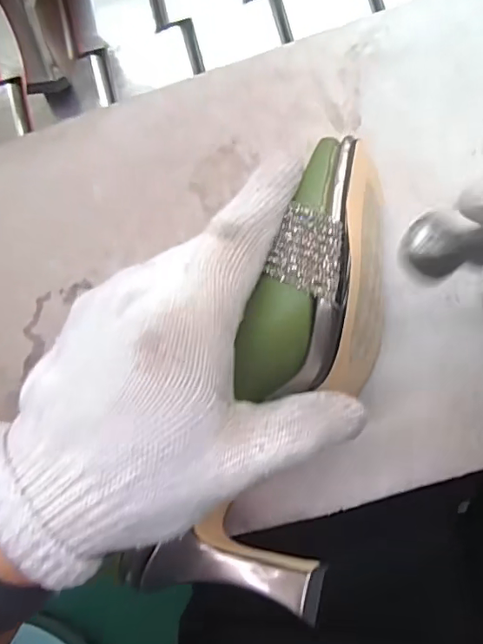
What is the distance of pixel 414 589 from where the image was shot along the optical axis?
0.48 m

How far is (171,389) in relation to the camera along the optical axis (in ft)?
0.59

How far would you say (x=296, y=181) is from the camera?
20.8cm

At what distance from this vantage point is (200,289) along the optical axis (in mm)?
185

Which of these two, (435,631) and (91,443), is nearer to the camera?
(91,443)

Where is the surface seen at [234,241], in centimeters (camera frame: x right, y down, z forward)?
(-0.2, -3.0, 19.1)

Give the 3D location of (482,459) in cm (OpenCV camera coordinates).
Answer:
(12.3, 7.0, 25.3)

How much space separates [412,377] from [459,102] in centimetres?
15.0

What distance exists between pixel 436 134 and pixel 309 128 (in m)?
0.07

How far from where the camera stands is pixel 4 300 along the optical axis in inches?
12.05

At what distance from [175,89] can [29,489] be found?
221 mm

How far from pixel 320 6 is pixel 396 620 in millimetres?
517

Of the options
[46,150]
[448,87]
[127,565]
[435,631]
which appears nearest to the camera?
[127,565]

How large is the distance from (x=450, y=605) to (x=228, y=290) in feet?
1.42

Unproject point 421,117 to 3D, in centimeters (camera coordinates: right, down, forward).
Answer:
(9.8, -11.1, 26.5)

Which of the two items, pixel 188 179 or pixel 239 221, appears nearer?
pixel 239 221

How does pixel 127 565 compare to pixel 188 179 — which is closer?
pixel 127 565

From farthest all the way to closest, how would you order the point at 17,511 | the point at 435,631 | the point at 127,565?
the point at 435,631 → the point at 127,565 → the point at 17,511

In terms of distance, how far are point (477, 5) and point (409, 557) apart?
0.46 metres

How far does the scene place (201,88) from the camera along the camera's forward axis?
0.945ft

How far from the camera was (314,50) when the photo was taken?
0.28m

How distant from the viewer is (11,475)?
187 mm

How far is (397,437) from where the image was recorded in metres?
0.26
